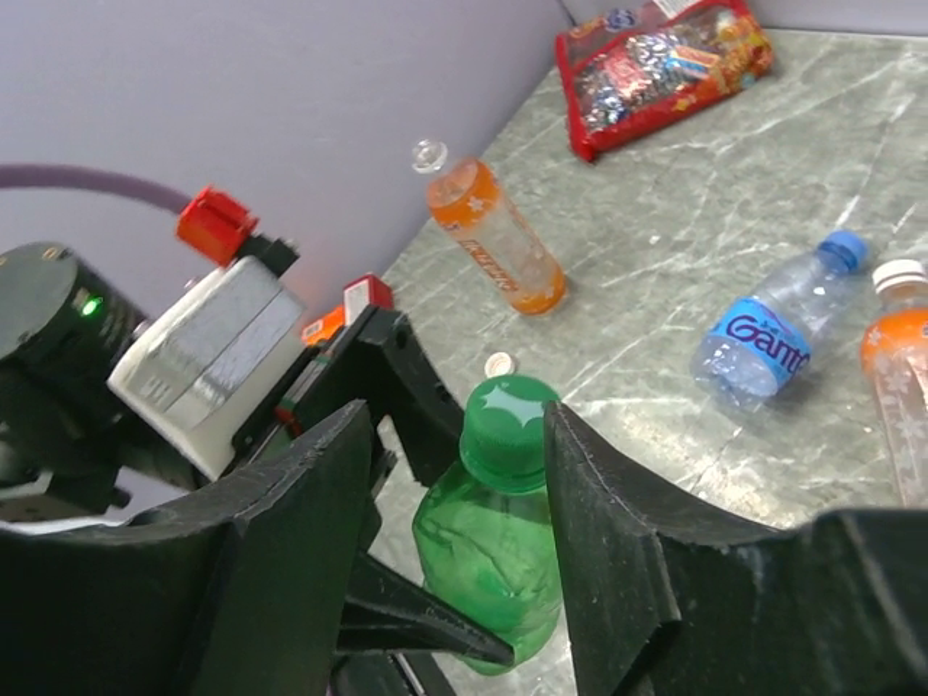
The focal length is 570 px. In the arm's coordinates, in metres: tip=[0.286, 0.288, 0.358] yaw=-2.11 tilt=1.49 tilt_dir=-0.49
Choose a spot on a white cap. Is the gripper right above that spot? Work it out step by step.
White cap: at (896, 271)
Going straight down, the gripper lands at: (495, 443)
Error right in the image ≈ 0.161 m
Error up in the image ≈ 0.194 m
Image right, in the arm's axes = (cos(yaw), sin(yaw)) = (cos(-2.11), sin(-2.11)) = (-0.513, -0.858)
Image up, in the arm's axes = (-sin(yaw), cos(yaw)) = (0.858, -0.513)
Move = error right × image right + error up × image up = 0.161 × (-0.513, -0.858) + 0.194 × (0.858, -0.513) = (0.084, -0.238) m
Target = tip + move = (0.286, 0.288) + (0.084, -0.238) = (0.370, 0.050) m
Distance to move = √(0.084² + (-0.238)²) = 0.252 m
Lined up (within 0.02 m)? 0.252 ≥ 0.02, so no
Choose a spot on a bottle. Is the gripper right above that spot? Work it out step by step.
Bottle: at (469, 203)
Going straight down, the gripper lands at: (495, 443)
Error right in the image ≈ -0.105 m
Error up in the image ≈ 0.297 m
Image right, in the arm's axes = (cos(yaw), sin(yaw)) = (cos(-2.11), sin(-2.11)) = (-0.513, -0.858)
Image up, in the arm's axes = (-sin(yaw), cos(yaw)) = (0.858, -0.513)
Move = error right × image right + error up × image up = -0.105 × (-0.513, -0.858) + 0.297 × (0.858, -0.513) = (0.309, -0.062) m
Target = tip + move = (0.286, 0.288) + (0.309, -0.062) = (0.595, 0.226) m
Distance to move = √(0.309² + (-0.062)²) = 0.315 m
Lined up (within 0.02 m)? 0.315 ≥ 0.02, so no
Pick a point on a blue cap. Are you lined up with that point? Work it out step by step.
Blue cap: at (843, 242)
Going straight down, the gripper lands at: (495, 443)
Error right in the image ≈ 0.142 m
Error up in the image ≈ 0.241 m
Image right, in the arm's axes = (cos(yaw), sin(yaw)) = (cos(-2.11), sin(-2.11)) = (-0.513, -0.858)
Image up, in the arm's axes = (-sin(yaw), cos(yaw)) = (0.858, -0.513)
Move = error right × image right + error up × image up = 0.142 × (-0.513, -0.858) + 0.241 × (0.858, -0.513) = (0.134, -0.245) m
Target = tip + move = (0.286, 0.288) + (0.134, -0.245) = (0.420, 0.043) m
Distance to move = √(0.134² + (-0.245)²) = 0.279 m
Lined up (within 0.02 m)? 0.279 ≥ 0.02, so no
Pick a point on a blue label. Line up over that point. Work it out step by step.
Blue label: at (748, 325)
Going straight down, the gripper lands at: (495, 443)
Error right in the image ≈ 0.063 m
Error up in the image ≈ 0.172 m
Image right, in the arm's axes = (cos(yaw), sin(yaw)) = (cos(-2.11), sin(-2.11)) = (-0.513, -0.858)
Image up, in the arm's axes = (-sin(yaw), cos(yaw)) = (0.858, -0.513)
Move = error right × image right + error up × image up = 0.063 × (-0.513, -0.858) + 0.172 × (0.858, -0.513) = (0.115, -0.142) m
Target = tip + move = (0.286, 0.288) + (0.115, -0.142) = (0.401, 0.146) m
Distance to move = √(0.115² + (-0.142)²) = 0.183 m
Lined up before the move (within 0.02 m)? 0.183 ≥ 0.02, so no
